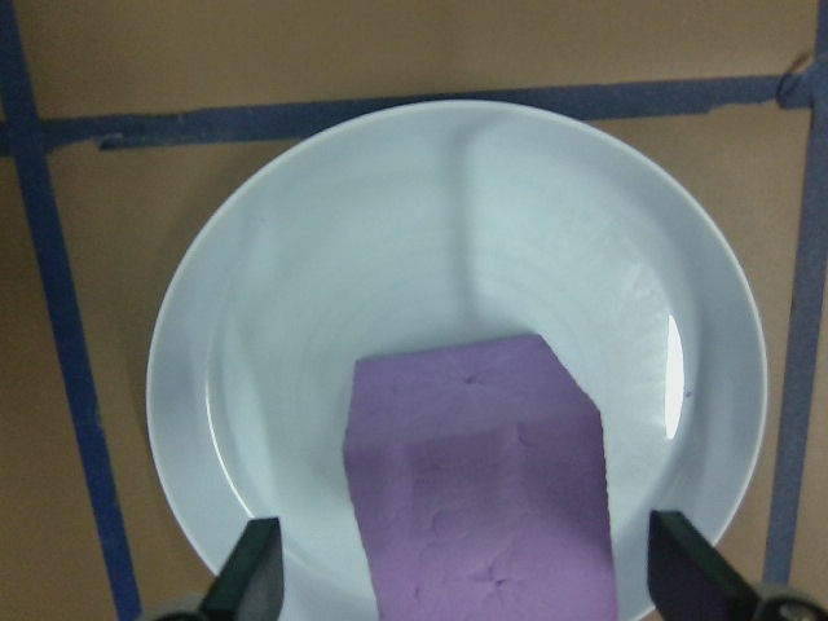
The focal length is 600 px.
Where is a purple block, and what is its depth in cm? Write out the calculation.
Pixel: (475, 471)
Opposite edges: (351, 496), (604, 475)
Apparent size = √((604 - 351)² + (496 - 475)²) = 254 px
Real size ≈ 5.9 cm
Depth = focal length × real size / apparent size = 600 × 5.9 / 254 = 13.9 cm
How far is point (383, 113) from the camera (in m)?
0.17
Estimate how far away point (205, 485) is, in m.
0.20
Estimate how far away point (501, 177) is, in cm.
17.9
